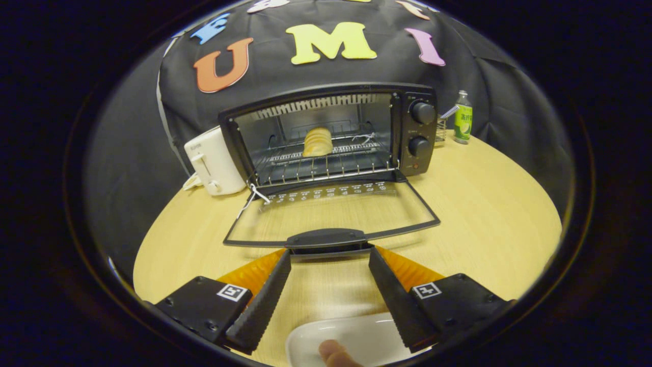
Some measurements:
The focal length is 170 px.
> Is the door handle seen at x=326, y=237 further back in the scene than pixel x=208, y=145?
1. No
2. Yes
1. No
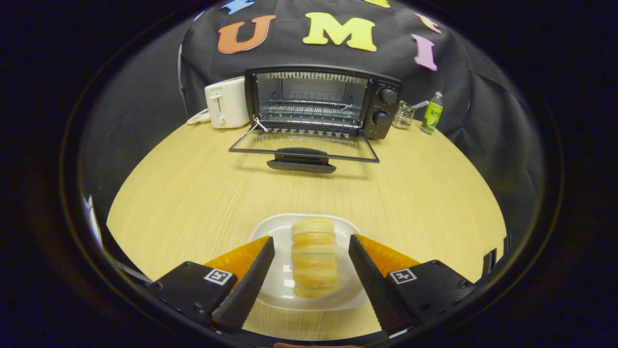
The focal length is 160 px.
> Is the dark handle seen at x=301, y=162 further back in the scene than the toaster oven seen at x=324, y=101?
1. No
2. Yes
1. No
